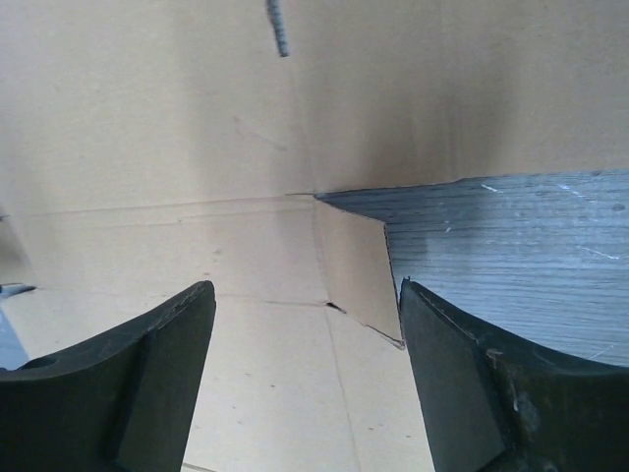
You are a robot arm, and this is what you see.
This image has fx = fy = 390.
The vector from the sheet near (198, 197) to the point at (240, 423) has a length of 177 mm.
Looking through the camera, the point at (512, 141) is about 142 mm away.
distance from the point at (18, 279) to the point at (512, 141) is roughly 368 mm
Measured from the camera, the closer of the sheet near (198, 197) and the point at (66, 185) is the sheet near (198, 197).
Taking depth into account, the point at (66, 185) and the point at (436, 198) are 224 mm apart.
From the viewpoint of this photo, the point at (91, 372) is 68 mm away.
